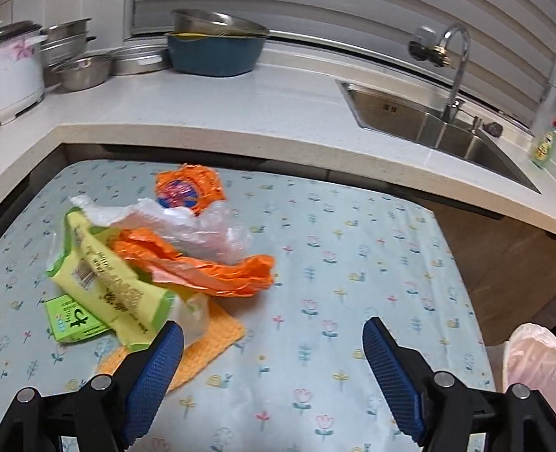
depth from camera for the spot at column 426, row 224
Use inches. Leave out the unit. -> 17.0
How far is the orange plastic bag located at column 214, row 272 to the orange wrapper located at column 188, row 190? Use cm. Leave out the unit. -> 19.6
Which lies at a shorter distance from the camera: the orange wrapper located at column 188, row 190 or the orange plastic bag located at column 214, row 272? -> orange plastic bag
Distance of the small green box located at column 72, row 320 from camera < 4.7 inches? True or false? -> False.
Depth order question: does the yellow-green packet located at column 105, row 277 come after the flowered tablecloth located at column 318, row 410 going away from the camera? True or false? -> False.
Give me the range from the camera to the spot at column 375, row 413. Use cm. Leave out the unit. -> 20.8
